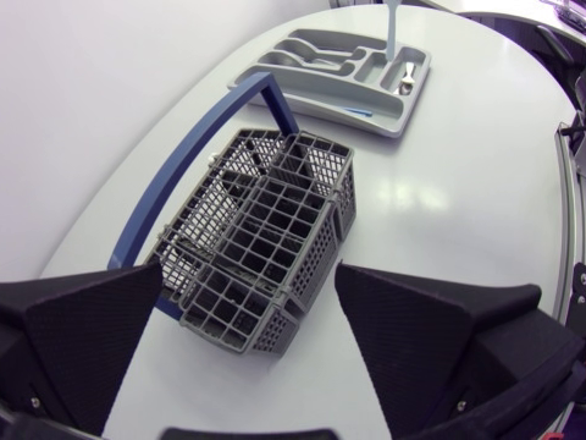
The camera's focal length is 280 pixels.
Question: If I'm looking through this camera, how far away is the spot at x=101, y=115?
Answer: Approx. 0.486 m

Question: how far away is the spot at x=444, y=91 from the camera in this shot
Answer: Approx. 0.439 m

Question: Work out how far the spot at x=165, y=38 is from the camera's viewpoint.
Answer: Approx. 0.536 m

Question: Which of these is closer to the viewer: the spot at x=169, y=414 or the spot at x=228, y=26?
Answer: The spot at x=169, y=414

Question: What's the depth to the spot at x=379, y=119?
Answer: Approx. 0.439 m

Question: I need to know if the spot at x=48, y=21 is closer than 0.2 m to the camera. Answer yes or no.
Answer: No

